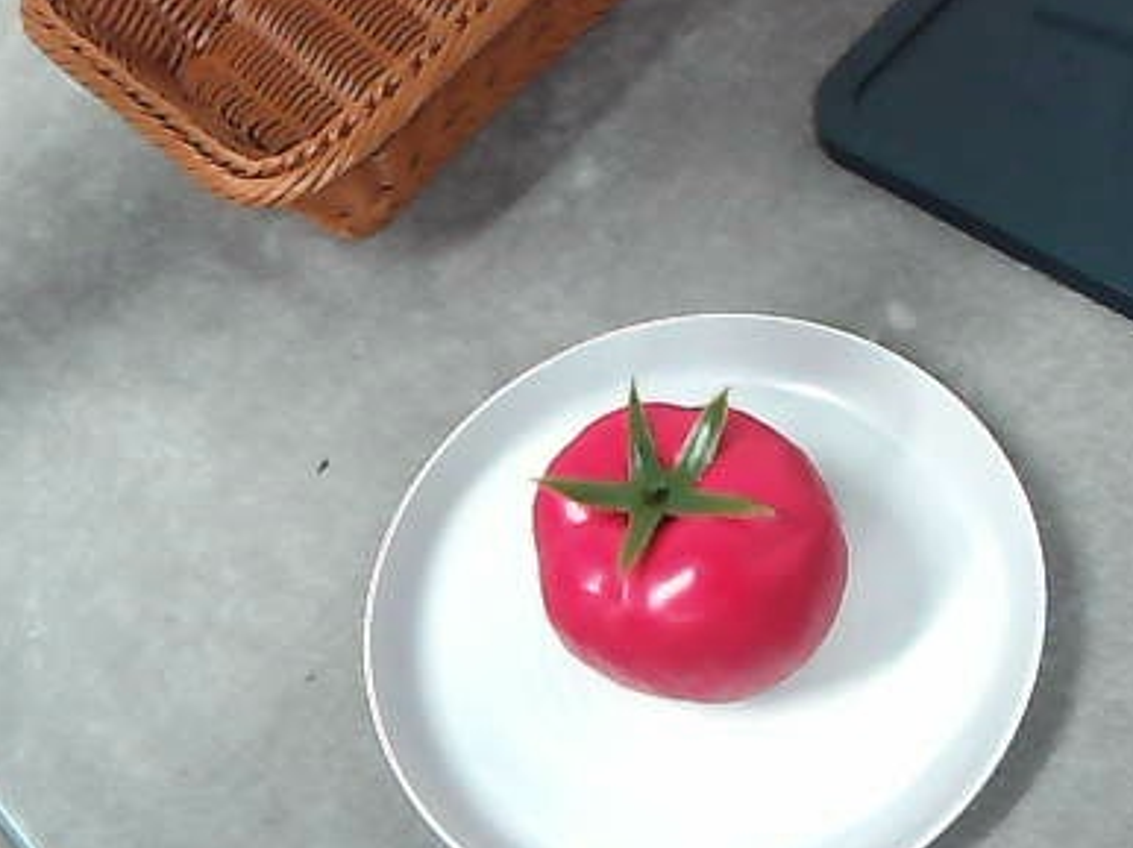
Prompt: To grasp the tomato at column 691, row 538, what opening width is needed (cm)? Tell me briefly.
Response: About 8.1 centimetres across.

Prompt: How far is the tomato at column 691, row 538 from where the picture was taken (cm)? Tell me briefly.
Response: Looks like 31.8 centimetres.

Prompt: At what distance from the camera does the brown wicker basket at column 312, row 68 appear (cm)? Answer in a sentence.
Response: It's about 51.2 centimetres away.

